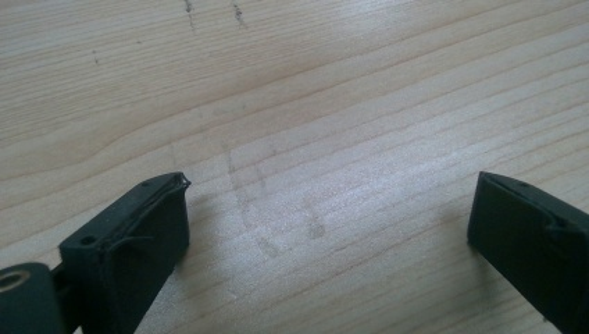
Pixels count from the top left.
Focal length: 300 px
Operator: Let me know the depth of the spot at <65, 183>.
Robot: 110 millimetres.
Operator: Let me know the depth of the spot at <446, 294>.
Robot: 95 millimetres.
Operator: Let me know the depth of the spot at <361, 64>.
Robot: 128 millimetres.
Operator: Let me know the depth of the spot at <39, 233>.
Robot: 103 millimetres.
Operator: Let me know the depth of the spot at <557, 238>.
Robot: 61 millimetres.
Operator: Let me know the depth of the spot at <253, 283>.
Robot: 97 millimetres.
